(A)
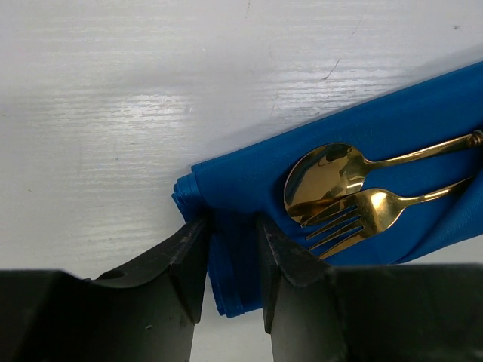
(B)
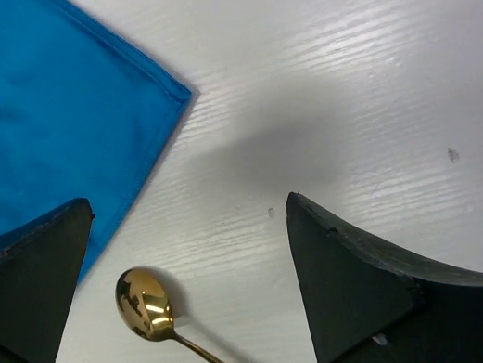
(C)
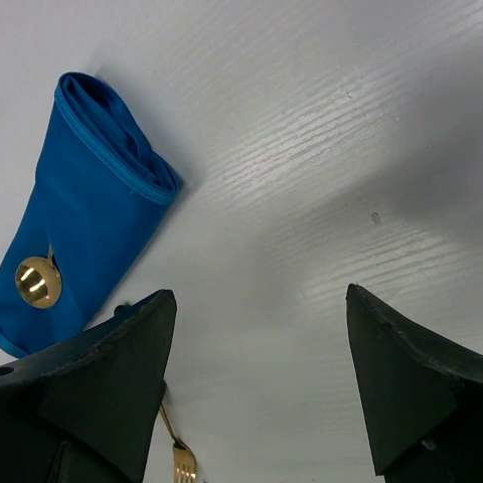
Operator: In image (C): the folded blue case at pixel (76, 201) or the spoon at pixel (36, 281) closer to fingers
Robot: folded blue case
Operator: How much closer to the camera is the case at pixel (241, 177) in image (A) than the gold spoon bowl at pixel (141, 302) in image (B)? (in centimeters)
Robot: 8.8
